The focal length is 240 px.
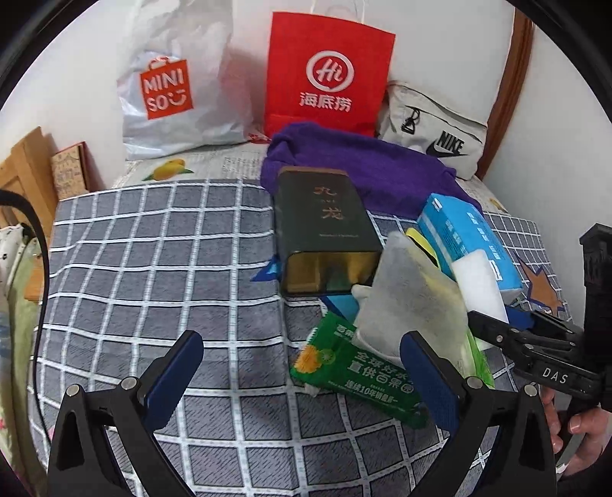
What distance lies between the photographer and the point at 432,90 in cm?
38.6

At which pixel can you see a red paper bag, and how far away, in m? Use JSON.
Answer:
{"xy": [328, 72], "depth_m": 0.317}

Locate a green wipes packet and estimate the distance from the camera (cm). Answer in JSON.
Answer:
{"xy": [359, 375], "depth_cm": 14.9}

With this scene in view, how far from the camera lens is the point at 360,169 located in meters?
0.372

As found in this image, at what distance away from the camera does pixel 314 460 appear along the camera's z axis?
12.2cm

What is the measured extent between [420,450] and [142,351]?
24.2 centimetres

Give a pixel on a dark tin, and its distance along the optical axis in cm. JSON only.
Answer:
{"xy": [325, 237], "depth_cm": 17.2}

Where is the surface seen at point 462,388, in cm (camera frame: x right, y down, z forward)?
(5.6, 4.3, 5.9)

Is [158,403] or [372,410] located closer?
[158,403]

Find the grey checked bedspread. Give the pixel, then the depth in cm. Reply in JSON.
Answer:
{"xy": [152, 267], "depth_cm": 20.2}

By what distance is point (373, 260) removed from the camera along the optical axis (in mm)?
182

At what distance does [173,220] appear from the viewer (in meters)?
0.238

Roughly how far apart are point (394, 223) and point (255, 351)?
0.237 m

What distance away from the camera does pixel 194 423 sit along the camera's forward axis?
0.128 meters

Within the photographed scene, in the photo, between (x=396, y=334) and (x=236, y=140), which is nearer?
(x=396, y=334)

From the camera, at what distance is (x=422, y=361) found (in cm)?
8.4

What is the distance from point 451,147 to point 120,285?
64.9 cm

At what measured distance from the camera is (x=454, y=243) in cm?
22.9

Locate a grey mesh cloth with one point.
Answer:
(413, 294)

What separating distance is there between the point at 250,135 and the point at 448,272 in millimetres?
409

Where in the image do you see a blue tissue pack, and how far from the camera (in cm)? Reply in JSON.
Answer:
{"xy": [466, 233], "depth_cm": 22.1}

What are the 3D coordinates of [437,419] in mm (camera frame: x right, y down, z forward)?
(51, 57, 63)

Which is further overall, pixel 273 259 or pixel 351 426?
pixel 273 259
